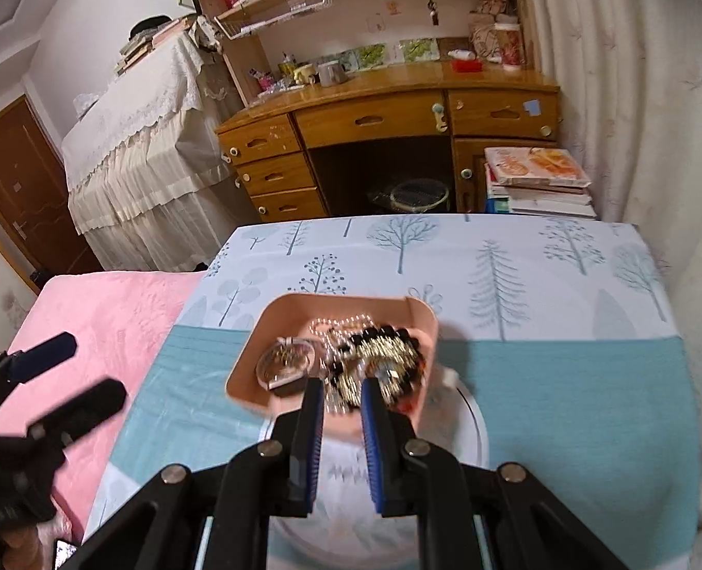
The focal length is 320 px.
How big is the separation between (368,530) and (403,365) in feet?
0.462

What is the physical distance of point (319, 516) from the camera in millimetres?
204

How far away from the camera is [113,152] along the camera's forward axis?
3.890 ft

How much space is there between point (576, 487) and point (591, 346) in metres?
0.135

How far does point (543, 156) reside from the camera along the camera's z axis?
2.145 ft

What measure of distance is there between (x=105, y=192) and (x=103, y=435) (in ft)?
4.780

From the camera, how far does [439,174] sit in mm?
1278

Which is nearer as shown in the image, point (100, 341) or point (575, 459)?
point (575, 459)

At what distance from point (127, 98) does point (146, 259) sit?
36.67 inches

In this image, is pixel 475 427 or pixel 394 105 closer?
pixel 475 427

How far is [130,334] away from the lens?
2.085ft

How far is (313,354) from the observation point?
11.87 inches

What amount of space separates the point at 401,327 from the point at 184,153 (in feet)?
3.840

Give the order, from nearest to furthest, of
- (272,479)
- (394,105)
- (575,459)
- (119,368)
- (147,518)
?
(147,518)
(272,479)
(575,459)
(119,368)
(394,105)

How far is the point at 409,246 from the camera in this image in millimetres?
391

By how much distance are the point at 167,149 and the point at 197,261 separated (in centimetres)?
67.7

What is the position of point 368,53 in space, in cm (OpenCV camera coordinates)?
(8.4, -103.4, 112.9)

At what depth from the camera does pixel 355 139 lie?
949 mm

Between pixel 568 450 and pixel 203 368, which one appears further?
pixel 203 368

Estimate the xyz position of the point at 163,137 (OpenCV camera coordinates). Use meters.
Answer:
(-0.769, -0.626, 1.038)

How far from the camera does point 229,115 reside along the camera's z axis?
3.825 ft

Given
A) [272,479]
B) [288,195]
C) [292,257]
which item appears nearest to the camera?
[272,479]

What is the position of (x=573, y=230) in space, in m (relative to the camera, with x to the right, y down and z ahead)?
(0.294, -0.076, 0.337)
